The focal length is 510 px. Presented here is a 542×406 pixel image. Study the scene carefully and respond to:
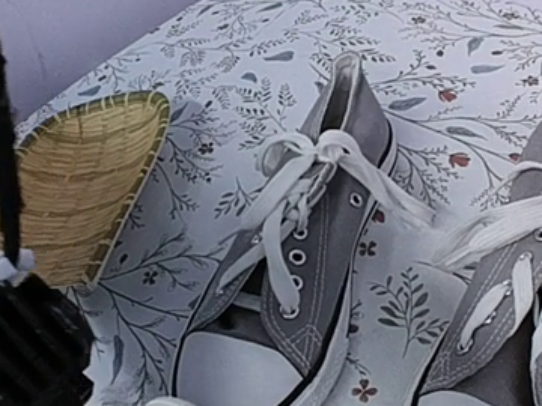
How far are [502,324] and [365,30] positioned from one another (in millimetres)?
360

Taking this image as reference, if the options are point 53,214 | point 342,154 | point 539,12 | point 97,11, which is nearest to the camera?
point 342,154

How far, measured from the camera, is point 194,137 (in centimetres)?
43.7

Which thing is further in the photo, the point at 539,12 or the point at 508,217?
the point at 539,12

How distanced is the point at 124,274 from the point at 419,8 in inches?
15.24

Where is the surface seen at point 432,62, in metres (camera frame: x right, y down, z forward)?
(0.142, -0.124, 0.424)

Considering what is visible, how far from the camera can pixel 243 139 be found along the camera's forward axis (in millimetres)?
418

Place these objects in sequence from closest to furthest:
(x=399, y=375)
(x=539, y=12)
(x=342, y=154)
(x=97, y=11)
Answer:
(x=399, y=375), (x=342, y=154), (x=539, y=12), (x=97, y=11)

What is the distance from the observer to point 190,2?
0.716 metres

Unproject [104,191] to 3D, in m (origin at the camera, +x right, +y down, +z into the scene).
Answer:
(-0.137, -0.010, 0.407)

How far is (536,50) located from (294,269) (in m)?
0.317

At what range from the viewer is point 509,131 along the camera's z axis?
1.137 ft

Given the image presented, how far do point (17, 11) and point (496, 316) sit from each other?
619 millimetres

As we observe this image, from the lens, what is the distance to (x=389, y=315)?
0.280m

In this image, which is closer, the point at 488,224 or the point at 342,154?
the point at 488,224

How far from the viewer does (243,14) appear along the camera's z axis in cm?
57.9

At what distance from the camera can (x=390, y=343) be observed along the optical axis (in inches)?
10.55

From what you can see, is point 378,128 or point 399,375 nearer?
point 399,375

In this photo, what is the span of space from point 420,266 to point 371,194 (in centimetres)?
5.2

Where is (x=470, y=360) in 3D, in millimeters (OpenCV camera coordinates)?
(85, 65, 199)

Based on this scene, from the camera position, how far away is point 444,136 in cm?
36.1

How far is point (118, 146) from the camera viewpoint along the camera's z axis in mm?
443

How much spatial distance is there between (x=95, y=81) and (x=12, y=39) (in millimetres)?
139
